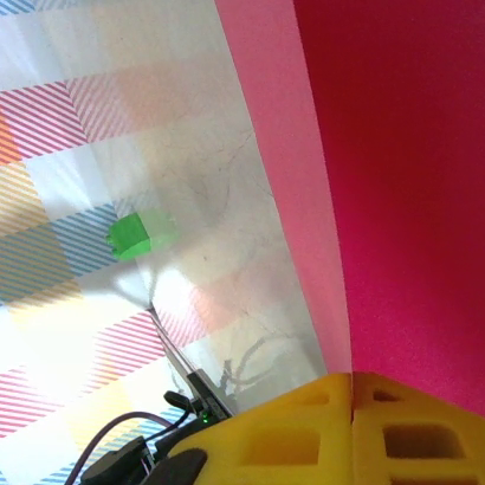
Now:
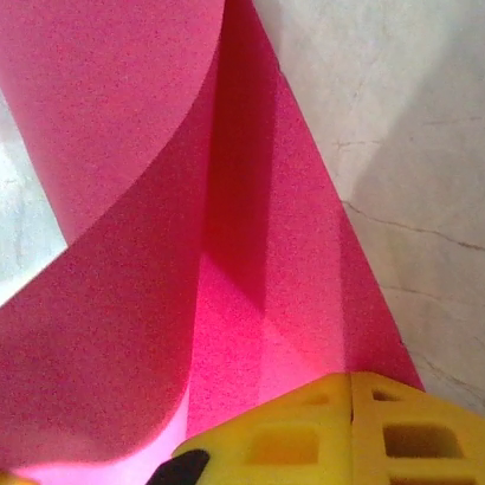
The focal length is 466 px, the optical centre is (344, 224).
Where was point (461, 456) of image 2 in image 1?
on the gripper
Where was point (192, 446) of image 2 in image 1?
on the gripper
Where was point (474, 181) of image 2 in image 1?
out of view
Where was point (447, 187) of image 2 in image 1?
out of view
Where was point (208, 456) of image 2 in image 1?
on the gripper
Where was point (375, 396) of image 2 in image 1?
on the gripper
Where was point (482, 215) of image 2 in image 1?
out of view
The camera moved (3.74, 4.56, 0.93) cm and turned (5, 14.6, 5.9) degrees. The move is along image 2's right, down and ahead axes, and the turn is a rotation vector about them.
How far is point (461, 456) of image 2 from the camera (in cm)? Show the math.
Match in image 1: it moves with the camera, so can't triangulate
Estimated depth ≈ 6.3 cm
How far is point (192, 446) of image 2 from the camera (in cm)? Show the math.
Match in image 1: it moves with the camera, so can't triangulate
Estimated depth ≈ 6.5 cm
